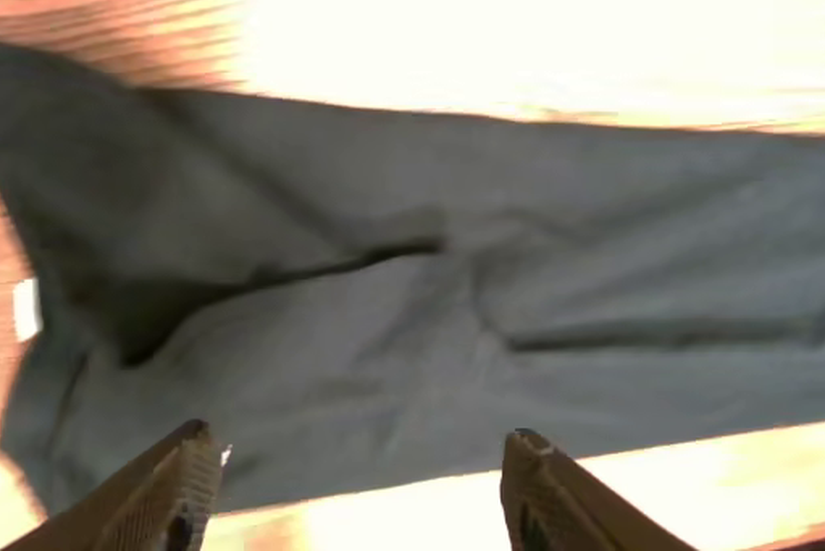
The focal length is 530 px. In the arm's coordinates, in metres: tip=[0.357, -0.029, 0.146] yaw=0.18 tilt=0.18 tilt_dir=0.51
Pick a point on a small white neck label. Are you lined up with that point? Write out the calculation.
Small white neck label: at (26, 307)
Where the gripper would land: (301, 203)
Error right in the image ≈ -0.126 m
Error up in the image ≈ -0.043 m
Image right, in the arm's axes = (cos(yaw), sin(yaw)) = (cos(0.18), sin(0.18)) = (0.984, 0.179)
Image up, in the arm's axes = (-sin(yaw), cos(yaw)) = (-0.179, 0.984)
Move = error right * image right + error up * image up = -0.126 * (0.984, 0.179) + (-0.043) * (-0.179, 0.984) = (-0.116, -0.065) m
Target = tip + move = (0.357, -0.029) + (-0.116, -0.065) = (0.241, -0.094) m
Distance to move = sqrt((-0.116)^2 + (-0.065)^2) = 0.133 m
Lined up (within 0.02 m)? 0.133 >= 0.02, so no
